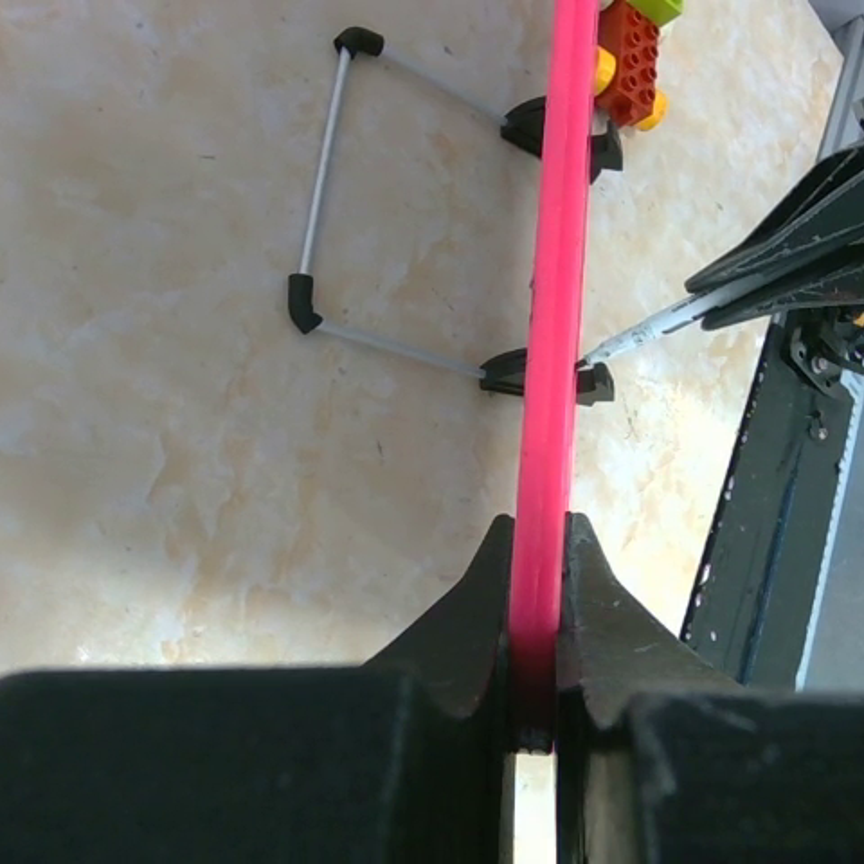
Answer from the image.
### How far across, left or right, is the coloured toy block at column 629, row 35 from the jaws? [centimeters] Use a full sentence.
To line the gripper up with the coloured toy block at column 629, row 35, it needs to move 5.5 cm to the right.

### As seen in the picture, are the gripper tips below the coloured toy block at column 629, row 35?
Yes.

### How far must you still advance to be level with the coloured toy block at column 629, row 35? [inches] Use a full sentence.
Depth-wise, along the approach, the coloured toy block at column 629, row 35 lies in front of the fingers by 16.3 in.

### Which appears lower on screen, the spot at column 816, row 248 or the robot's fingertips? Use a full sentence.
In the image, the robot's fingertips appear lower than the spot at column 816, row 248.

